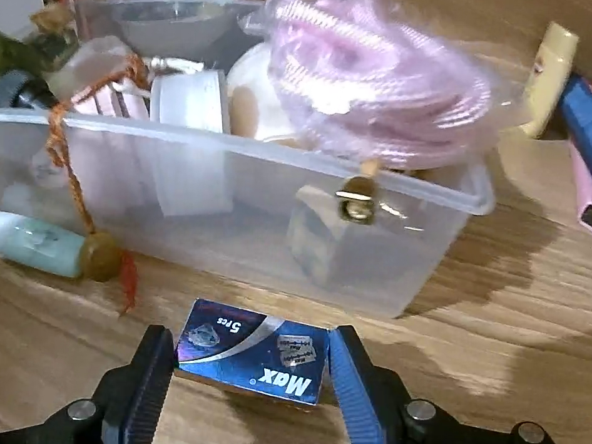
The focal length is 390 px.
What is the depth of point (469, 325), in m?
0.151
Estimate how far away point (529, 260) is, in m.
0.174
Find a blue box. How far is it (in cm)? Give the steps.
Position in the image: (241, 349)
Edge pixels: (180, 334), (326, 370)
Size in the image = √((326 - 180)² + (370 - 334)²) = 150 px
Physical size ≈ 4.8 cm
Depth = focal length × physical size / size in the image = 390 × 4.8 / 150 = 12.5 cm
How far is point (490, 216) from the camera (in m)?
0.196
